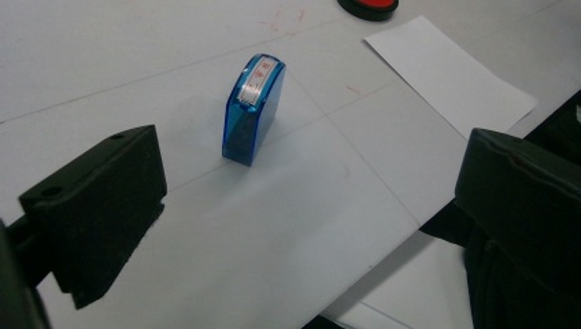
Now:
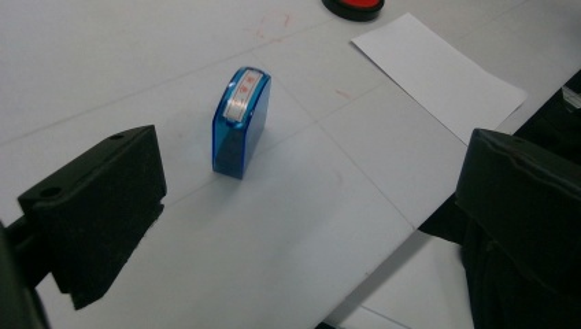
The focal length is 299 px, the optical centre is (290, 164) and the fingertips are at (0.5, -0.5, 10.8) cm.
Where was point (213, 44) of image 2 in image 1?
[227, 34]
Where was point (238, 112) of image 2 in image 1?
[252, 96]
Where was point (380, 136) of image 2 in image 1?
[389, 133]
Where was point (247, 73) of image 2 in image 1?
[262, 59]
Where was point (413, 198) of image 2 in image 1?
[419, 195]
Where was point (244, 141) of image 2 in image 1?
[256, 127]
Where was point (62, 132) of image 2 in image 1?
[76, 110]
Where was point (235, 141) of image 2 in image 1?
[245, 129]
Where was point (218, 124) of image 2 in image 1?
[232, 106]
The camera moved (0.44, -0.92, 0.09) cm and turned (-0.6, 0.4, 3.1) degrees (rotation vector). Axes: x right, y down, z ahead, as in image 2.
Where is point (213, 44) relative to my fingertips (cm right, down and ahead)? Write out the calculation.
In image 1: (227, 34)
Lens distortion: small
Corrected for the turn = (227, 34) rotated by (0.6, -0.4, -3.1) degrees = (217, 34)
Parallax in y = 34 - 44 = -10 px
Pixels from centre = 34 - 164 = -130 px
Depth = (focal length * move down - pixels from centre * move ahead) / parallax = (299 * (-0.92) - (-130) * 0.09) / (-10) = (-275.08 - (-11.7)) / (-10) = -263.38 / (-10) = 26.3 cm
Right of the camera ≈ -6.9 cm
Down from the camera ≈ -10.7 cm
From the fingertips = (right, down, depth) - fingertips = (-6.9, -10.7, 26.3) - (0.5, -0.5, 10.8) = (-7.4, -10.2, 15.5) cm
Would the fingertips close on that exact spot? no
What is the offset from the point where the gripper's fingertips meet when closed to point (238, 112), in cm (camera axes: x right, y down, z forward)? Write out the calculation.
In image 1: (252, 96)
Lens distortion: small
Corrected for the turn = (252, 96) rotated by (0.6, -0.4, -3.1) degrees = (246, 95)
Parallax in y = 95 - 112 = -17 px
Pixels from centre = 95 - 164 = -69 px
Depth = (focal length * move down - pixels from centre * move ahead) / parallax = (299 * (-0.92) - (-69) * 0.09) / (-17) = (-275.08 - (-6.21)) / (-17) = -268.87 / (-17) = 15.8 cm
Right of the camera = (x - centre x) * depth / focal length = (238 - 290) * 15.8 / 299 = -2.7 cm
Down from the camera = (y - centre y) * depth / focal length = (112 - 164) * 15.8 / 299 = -2.7 cm
From the fingertips = (right, down, depth) - fingertips = (-2.7, -2.7, 15.8) - (0.5, -0.5, 10.8) = (-3.2, -2.2, 5.0) cm
Would the fingertips close on that exact spot? no
